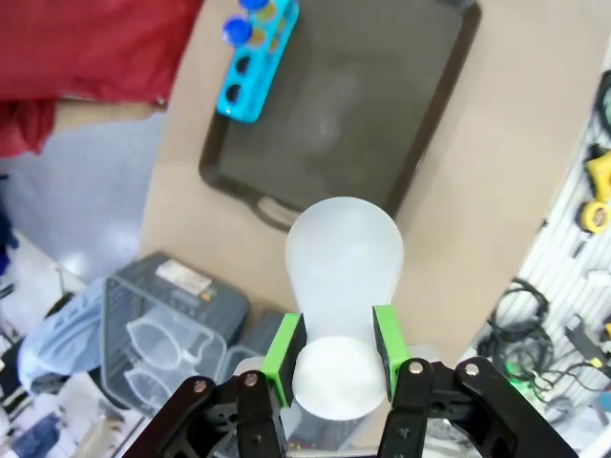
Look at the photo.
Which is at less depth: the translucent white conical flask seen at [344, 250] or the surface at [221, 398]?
I'd say the surface at [221, 398].
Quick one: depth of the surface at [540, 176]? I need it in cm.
It's about 41.9 cm away.
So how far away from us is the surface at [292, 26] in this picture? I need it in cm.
40.8 cm.
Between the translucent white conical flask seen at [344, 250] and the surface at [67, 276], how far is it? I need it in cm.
Around 243.8 cm, point to point.
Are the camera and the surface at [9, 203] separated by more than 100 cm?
Yes
